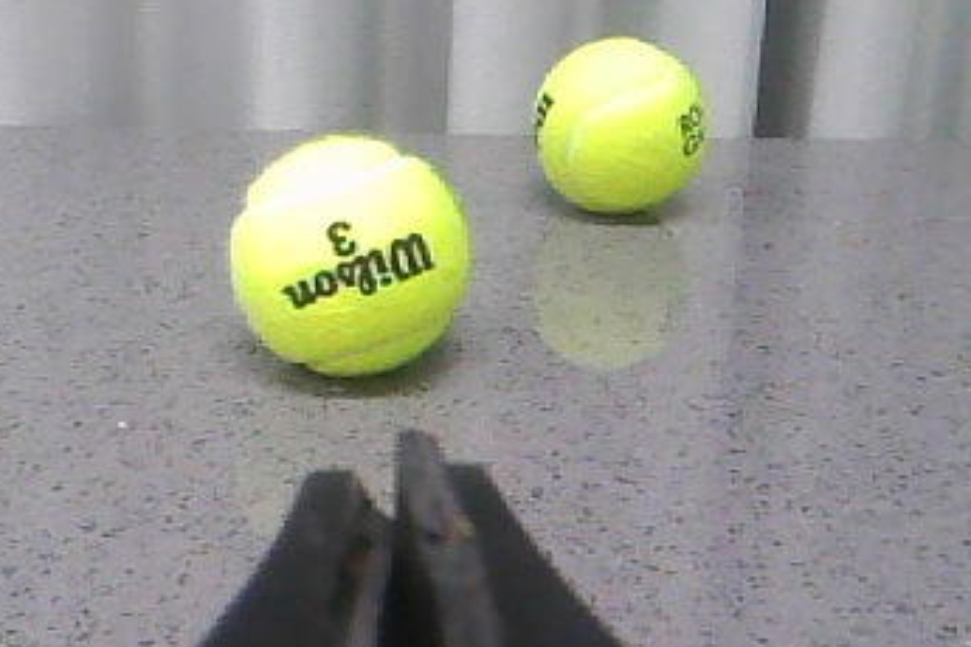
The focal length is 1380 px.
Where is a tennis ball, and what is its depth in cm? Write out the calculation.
Pixel: (350, 257)
Opposite edges: (297, 361), (401, 152)
Apparent span = √((401 − 297)² + (361 − 152)²) = 233 px
Physical span ≈ 6.5 cm
Distance from the camera = focal length × physical span / apparent span = 1380 × 6.5 / 233 = 38.5 cm
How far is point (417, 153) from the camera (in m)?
0.637
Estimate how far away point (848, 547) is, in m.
0.314
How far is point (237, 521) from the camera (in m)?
0.320
